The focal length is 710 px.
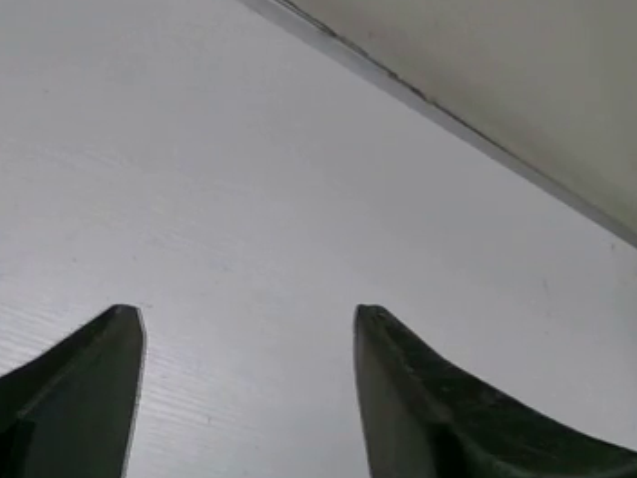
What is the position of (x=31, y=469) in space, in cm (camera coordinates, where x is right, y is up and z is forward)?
(-3.5, -2.8, 8.4)

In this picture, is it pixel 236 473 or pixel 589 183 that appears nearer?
pixel 236 473

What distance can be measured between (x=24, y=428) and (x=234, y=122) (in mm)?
466

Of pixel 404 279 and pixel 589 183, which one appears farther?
pixel 589 183

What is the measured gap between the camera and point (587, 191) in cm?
86.7

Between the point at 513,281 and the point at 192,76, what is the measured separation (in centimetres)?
38.1

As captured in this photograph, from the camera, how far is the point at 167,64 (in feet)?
1.667

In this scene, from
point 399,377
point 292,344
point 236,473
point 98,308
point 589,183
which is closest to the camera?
point 399,377

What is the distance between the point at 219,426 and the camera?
444mm

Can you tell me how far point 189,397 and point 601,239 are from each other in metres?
0.619

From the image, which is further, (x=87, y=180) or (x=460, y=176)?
(x=460, y=176)

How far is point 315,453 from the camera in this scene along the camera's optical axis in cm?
48.7

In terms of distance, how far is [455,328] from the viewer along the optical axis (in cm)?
63.0

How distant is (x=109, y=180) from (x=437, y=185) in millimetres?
339

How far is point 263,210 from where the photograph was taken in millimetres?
524

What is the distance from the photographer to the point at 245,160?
52.8 centimetres

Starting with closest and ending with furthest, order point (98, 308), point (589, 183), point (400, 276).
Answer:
point (98, 308) < point (400, 276) < point (589, 183)

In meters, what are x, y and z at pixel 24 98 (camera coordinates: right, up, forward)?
(-0.181, 0.086, 0.424)

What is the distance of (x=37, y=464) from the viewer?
86 mm

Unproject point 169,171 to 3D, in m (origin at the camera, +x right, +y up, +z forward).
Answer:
(-0.102, 0.046, 0.479)

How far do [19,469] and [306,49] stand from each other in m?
0.574

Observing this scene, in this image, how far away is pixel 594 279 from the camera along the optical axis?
2.737 feet

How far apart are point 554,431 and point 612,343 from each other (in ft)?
2.604
